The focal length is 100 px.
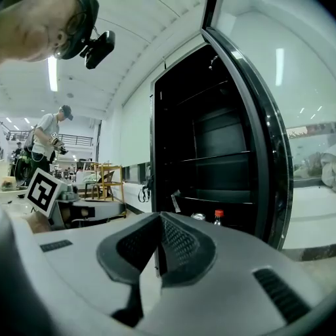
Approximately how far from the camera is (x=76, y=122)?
15.371ft

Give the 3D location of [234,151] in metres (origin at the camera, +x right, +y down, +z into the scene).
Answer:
(0.330, -0.081, 0.438)

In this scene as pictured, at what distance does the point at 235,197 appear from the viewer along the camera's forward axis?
422 mm

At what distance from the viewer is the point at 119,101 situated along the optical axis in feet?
7.401

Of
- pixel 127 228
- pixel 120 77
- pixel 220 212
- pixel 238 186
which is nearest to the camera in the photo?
pixel 127 228

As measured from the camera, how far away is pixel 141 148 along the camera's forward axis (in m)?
1.550

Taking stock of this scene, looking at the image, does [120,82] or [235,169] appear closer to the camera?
[235,169]

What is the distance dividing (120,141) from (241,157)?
2522mm

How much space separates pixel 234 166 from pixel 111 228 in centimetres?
52.7

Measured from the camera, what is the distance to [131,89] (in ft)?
6.338

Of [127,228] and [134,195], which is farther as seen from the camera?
[134,195]

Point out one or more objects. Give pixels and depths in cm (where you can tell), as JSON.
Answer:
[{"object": "person", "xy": [52, 141]}, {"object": "bottle", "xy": [218, 215], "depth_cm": 29.2}, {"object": "can", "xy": [199, 216], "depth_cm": 36.9}]

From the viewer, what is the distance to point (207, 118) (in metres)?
0.531

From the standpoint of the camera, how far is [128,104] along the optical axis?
83.25 inches

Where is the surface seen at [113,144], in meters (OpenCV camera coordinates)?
(-1.376, -0.604, 2.250)

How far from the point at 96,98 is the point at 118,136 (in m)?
1.546

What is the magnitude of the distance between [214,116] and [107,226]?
64.0 cm

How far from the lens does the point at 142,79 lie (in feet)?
5.427
